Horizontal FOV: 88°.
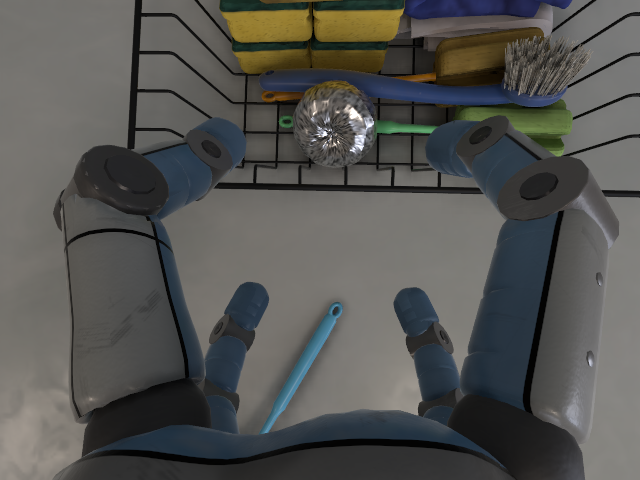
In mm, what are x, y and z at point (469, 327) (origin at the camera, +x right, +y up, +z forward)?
(136, -80, 301)

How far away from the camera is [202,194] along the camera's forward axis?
0.08m

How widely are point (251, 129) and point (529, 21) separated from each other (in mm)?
251

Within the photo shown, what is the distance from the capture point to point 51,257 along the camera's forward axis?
31.9 centimetres

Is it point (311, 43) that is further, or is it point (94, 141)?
point (94, 141)

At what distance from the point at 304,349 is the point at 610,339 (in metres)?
0.27

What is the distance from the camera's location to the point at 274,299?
309 mm

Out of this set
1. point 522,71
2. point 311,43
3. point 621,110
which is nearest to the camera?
point 522,71

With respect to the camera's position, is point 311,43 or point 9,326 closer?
point 311,43

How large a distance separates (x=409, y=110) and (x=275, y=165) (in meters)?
0.14

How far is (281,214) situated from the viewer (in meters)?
0.31

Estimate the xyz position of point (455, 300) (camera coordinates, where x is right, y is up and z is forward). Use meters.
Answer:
(0.124, -0.055, 0.302)

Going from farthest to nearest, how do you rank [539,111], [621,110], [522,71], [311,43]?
1. [621,110]
2. [311,43]
3. [539,111]
4. [522,71]

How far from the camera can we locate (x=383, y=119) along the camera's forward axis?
312mm

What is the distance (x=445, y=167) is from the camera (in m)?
0.10

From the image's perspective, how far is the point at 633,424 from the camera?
292mm

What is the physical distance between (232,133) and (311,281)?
0.733 ft

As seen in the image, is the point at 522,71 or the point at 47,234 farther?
the point at 47,234

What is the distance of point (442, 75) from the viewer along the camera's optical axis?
26.6 centimetres

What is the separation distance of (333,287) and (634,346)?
27.3cm

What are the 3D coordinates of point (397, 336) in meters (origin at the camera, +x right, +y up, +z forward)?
(0.071, -0.088, 0.303)

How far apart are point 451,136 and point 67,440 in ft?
1.36

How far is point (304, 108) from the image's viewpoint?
0.26 metres
